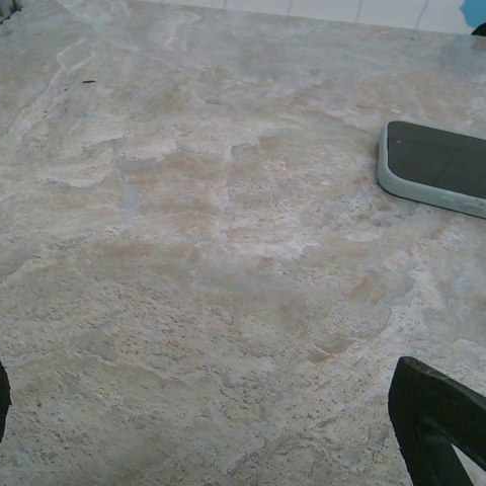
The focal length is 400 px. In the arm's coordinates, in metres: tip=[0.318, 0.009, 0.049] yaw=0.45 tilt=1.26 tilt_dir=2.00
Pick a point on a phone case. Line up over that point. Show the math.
Phone case: at (483, 208)
Spot straight below the gripper: (187, 446)
Error right in the image ~ 0.159 m
Error up in the image ~ 0.120 m
Image right, in the arm's axes = (cos(yaw), sin(yaw)) = (cos(0.45), sin(0.45)) = (0.900, 0.435)
Image up, in the arm's axes = (-sin(yaw), cos(yaw)) = (-0.435, 0.900)
Move = error right * image right + error up * image up = 0.159 * (0.900, 0.435) + 0.120 * (-0.435, 0.900) = (0.091, 0.177) m
Goal = tip + move = (0.318, 0.009) + (0.091, 0.177) = (0.409, 0.186) m
Length of the move = sqrt(0.091**2 + 0.177**2) = 0.199 m
Already lined up (within 0.02 m)? 0.199 >= 0.02, so no
